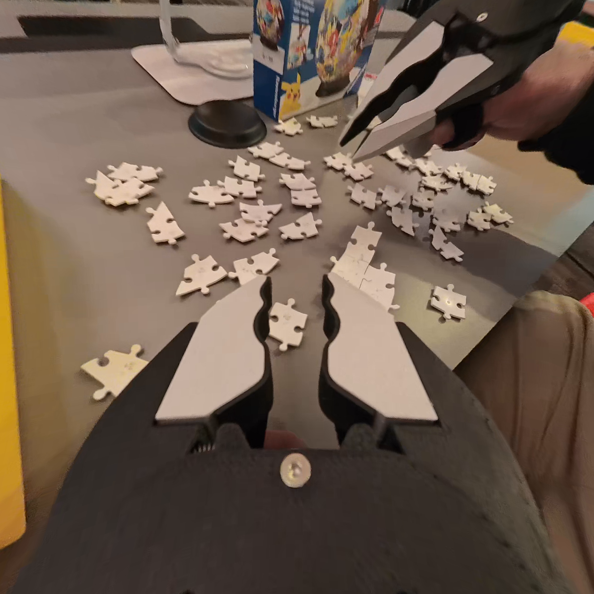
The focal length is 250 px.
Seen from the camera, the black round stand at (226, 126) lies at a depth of 281 mm.
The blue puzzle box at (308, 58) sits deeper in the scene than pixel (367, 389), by 226 mm.
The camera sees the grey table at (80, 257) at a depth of 186 mm.
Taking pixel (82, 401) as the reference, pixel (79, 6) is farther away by 262 mm.
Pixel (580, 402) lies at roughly 240 mm from the camera.
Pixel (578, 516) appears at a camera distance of 188 mm.
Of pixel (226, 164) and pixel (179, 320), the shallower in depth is pixel (179, 320).
